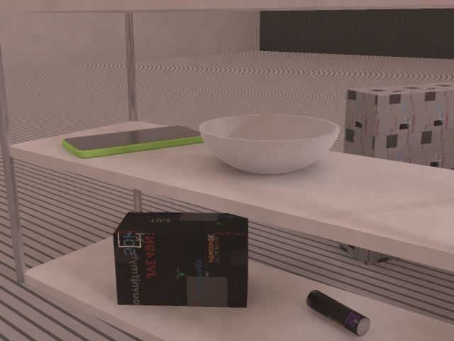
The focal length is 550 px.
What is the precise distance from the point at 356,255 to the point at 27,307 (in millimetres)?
383

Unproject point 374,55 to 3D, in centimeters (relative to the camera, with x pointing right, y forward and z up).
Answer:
(109.5, 409.8, 84.8)

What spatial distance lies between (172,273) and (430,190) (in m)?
0.255

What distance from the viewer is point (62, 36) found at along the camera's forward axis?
333.9 cm

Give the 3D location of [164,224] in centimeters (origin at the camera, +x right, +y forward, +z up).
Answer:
(-6.3, 55.7, -5.4)

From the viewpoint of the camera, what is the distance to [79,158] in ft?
1.758

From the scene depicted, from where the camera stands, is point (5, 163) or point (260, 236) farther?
point (260, 236)

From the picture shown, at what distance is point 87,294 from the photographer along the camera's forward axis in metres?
0.578

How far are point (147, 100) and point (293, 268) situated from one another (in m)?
1.429

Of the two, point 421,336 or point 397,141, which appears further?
point 397,141

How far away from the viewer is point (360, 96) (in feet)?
2.093

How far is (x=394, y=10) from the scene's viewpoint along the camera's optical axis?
392.9 cm

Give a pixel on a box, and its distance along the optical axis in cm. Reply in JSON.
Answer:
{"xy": [181, 259], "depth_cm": 53.8}

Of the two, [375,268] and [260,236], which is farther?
[260,236]

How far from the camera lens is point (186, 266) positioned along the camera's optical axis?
0.540m

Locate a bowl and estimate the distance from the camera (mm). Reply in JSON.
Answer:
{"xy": [269, 150], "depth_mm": 438}

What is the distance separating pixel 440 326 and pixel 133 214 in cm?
32.1

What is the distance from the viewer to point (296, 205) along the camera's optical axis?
397mm

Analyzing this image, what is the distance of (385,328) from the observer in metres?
0.511
